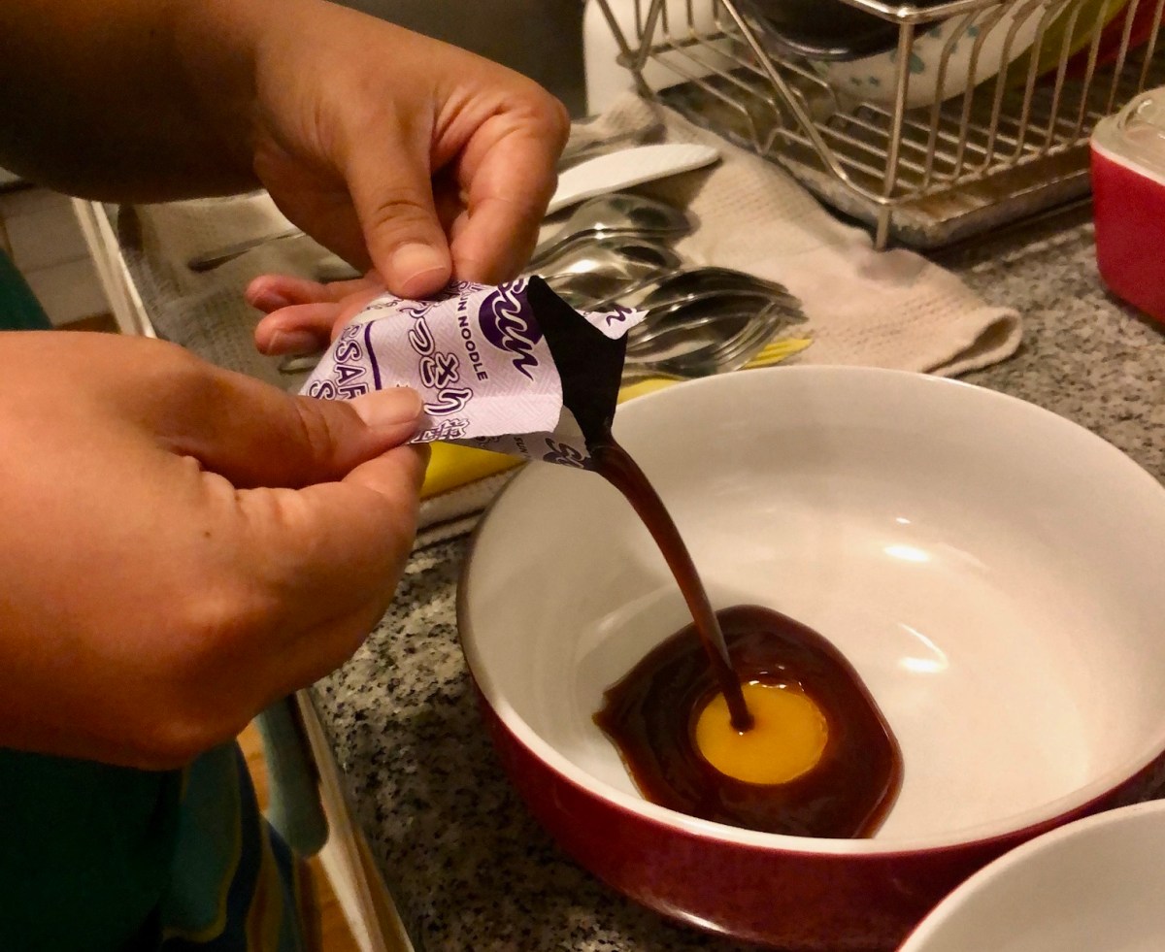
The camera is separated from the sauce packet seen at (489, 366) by 40.2 cm.
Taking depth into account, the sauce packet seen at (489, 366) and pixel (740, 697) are 12.7 cm apart.
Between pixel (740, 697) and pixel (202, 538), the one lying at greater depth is pixel (740, 697).
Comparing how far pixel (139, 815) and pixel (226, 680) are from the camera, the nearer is pixel (226, 680).
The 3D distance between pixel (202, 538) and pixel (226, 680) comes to 3.1 cm.
